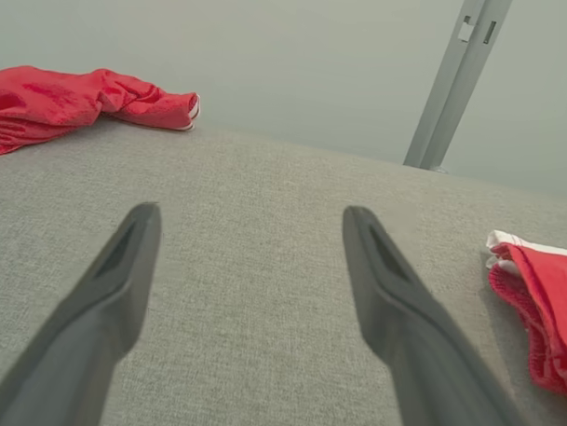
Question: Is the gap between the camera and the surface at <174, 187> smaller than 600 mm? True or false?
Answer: True

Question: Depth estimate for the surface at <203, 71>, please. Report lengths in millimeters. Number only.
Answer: 746

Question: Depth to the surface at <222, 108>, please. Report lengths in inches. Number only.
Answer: 30.8

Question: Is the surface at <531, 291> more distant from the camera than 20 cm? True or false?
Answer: True

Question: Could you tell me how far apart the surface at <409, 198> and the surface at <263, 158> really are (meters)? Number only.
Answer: 0.139

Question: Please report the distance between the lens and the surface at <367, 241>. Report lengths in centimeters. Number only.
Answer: 9.6

